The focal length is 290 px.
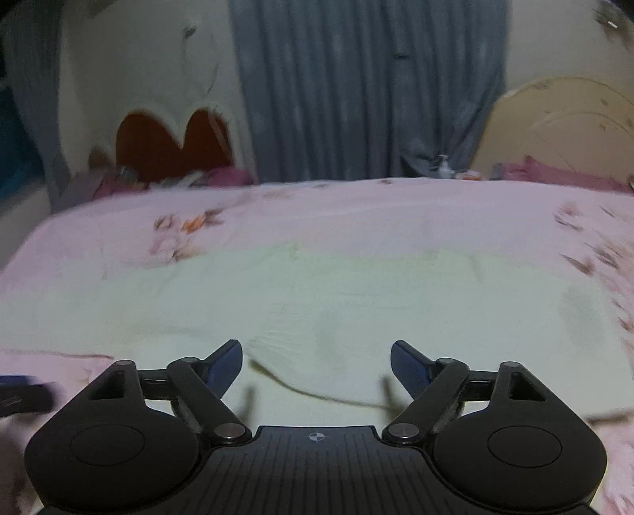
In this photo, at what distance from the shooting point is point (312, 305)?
0.26 meters

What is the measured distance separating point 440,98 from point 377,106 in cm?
31.3

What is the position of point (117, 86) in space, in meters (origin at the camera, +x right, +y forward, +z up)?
(-1.340, 1.336, 1.259)

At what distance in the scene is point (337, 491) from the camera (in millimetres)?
42

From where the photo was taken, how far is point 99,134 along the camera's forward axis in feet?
5.01

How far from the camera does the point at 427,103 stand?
3.863 feet

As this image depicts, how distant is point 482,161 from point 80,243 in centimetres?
162.4

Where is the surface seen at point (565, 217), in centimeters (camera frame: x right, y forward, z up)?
(37.1, 32.0, 8.5)

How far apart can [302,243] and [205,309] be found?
0.14 m

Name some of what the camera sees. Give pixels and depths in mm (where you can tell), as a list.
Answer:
- red scalloped headboard (170,143): 1510 mm
- cloth (317,293): 268 mm
- cream headboard (563,131)

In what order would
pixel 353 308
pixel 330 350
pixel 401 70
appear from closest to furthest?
pixel 330 350 → pixel 353 308 → pixel 401 70

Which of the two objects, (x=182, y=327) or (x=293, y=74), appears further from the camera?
(x=293, y=74)

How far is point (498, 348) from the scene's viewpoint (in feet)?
0.62

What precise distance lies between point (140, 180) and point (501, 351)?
2091 millimetres

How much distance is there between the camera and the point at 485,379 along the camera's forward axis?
0.08m

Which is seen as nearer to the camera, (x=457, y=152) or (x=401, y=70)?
(x=401, y=70)

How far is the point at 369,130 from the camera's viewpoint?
1.29 m

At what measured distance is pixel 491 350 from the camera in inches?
7.44
